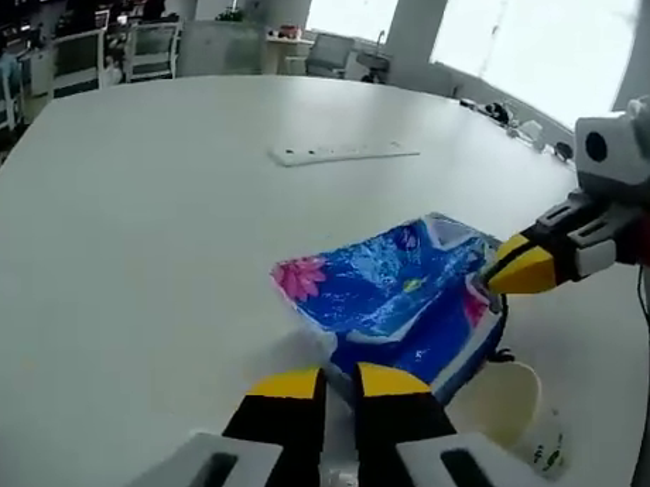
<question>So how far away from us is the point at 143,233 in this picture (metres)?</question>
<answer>Around 0.237 metres</answer>
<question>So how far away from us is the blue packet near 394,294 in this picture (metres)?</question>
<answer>Around 0.150 metres</answer>
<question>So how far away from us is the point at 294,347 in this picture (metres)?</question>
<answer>Around 0.192 metres</answer>
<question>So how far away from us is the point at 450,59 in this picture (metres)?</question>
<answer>Around 2.296 metres</answer>
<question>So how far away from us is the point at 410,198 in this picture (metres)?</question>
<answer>Around 0.384 metres</answer>
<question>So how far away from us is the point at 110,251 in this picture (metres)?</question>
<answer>Around 0.211 metres</answer>
